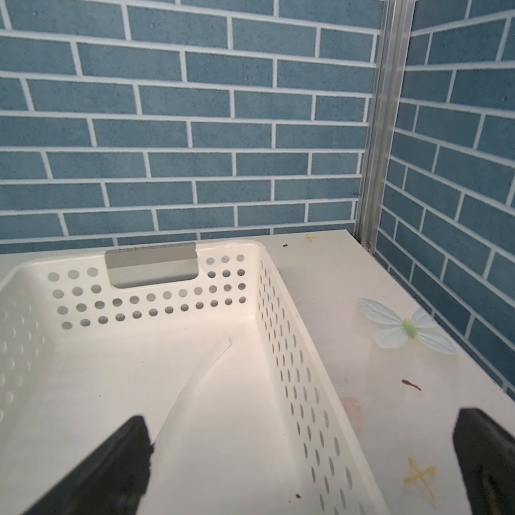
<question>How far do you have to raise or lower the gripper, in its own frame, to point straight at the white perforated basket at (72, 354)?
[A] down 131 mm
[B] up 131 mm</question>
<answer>[A] down 131 mm</answer>
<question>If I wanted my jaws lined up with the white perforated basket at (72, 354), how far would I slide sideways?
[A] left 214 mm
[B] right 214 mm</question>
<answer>[A] left 214 mm</answer>
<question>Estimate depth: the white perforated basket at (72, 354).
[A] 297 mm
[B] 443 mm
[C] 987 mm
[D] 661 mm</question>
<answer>[A] 297 mm</answer>
